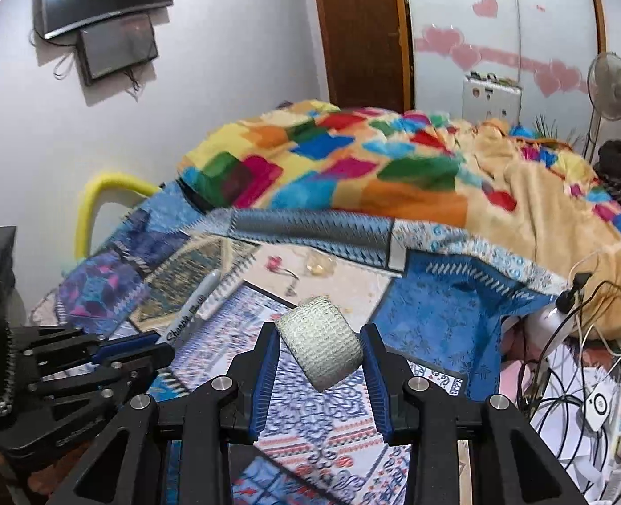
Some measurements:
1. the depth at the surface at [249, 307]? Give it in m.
0.360 m from the camera.
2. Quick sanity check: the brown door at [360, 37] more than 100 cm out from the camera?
Yes.
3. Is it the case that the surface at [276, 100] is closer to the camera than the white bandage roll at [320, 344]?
No.
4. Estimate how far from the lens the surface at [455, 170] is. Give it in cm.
It's roughly 44.9 cm from the lens.
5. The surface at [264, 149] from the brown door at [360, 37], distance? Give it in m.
Around 2.194 m.
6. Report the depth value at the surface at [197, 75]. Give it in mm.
The camera is 1260 mm from the surface at [197, 75].
